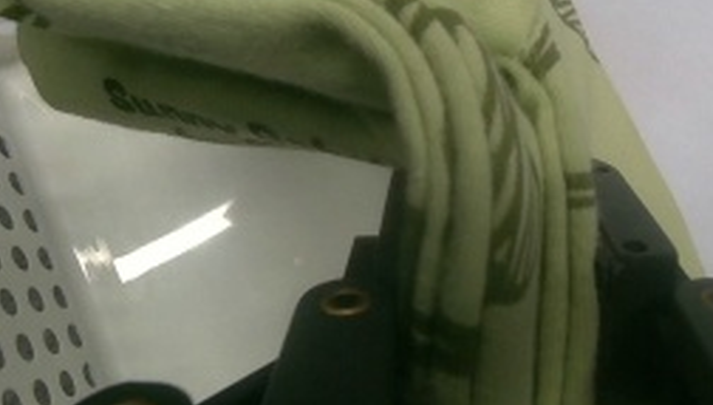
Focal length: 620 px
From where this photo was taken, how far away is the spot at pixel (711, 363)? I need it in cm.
That's 5.8 centimetres.

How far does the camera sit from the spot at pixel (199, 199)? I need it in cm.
Around 24.6 centimetres.

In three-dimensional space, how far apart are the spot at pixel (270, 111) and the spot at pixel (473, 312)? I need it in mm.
I get 41 millimetres.

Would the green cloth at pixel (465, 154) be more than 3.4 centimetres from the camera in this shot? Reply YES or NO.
YES

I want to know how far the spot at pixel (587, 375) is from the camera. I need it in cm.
Estimated at 7.4 centimetres.

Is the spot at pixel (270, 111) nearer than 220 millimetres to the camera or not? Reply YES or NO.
YES

